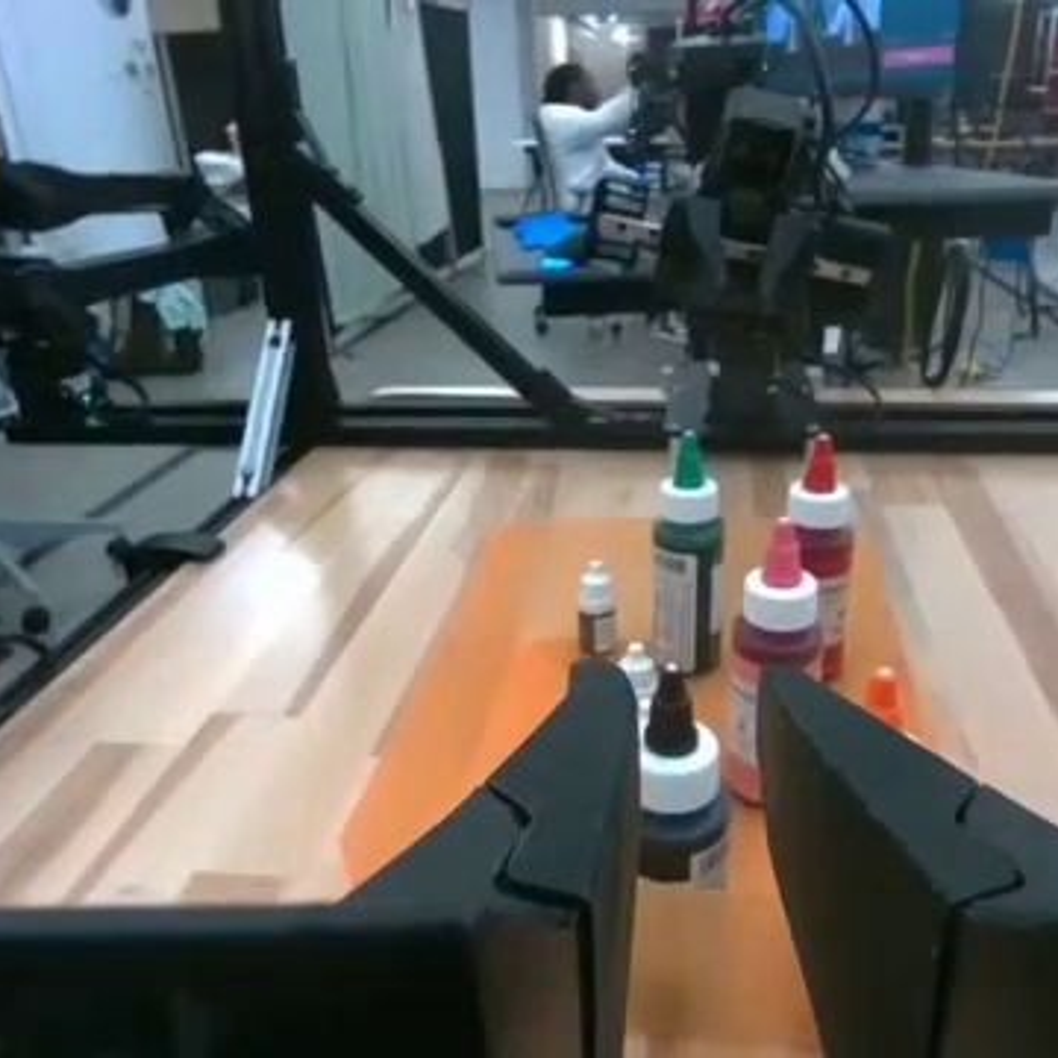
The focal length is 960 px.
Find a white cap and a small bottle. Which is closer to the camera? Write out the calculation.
White cap: at (598, 586), depth ≈ 48.3 cm
Small bottle: at (683, 797), depth ≈ 26.3 cm
Compare the depths: 26.3 < 48.3
Answer: small bottle
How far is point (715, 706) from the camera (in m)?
0.452
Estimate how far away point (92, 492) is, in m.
3.018
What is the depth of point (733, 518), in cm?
65.0
